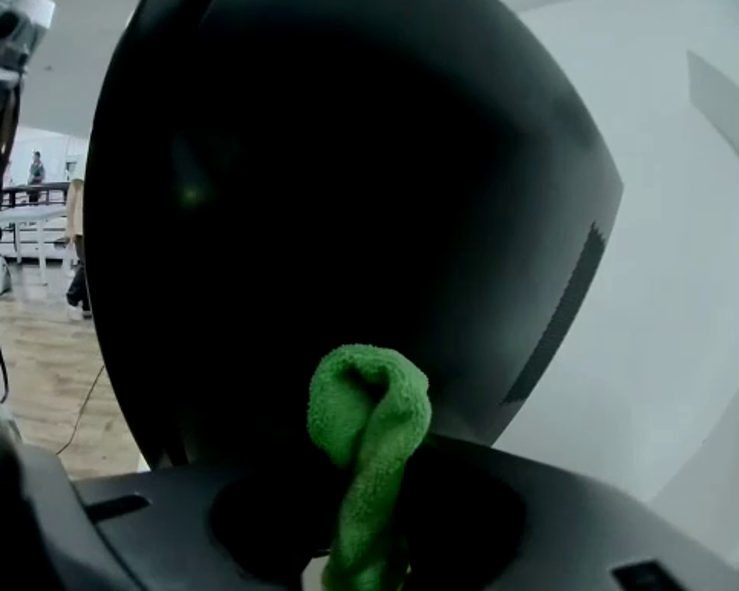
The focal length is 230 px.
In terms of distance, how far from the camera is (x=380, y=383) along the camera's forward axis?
85 millimetres

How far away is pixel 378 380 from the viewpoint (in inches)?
3.30

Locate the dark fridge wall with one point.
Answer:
(335, 166)

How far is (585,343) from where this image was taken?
12.75 inches

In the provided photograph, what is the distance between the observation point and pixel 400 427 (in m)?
0.071

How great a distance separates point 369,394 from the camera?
0.288ft

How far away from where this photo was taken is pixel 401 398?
0.237 ft

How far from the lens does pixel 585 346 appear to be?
324mm

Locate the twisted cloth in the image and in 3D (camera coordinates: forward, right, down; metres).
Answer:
(367, 411), at (0.085, -0.001, 0.046)

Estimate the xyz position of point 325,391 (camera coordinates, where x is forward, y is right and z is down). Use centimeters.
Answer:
(7.9, -1.6, 3.5)

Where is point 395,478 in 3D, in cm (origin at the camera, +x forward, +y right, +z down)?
(6.5, 0.9, 6.3)

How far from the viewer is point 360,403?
8.4 cm
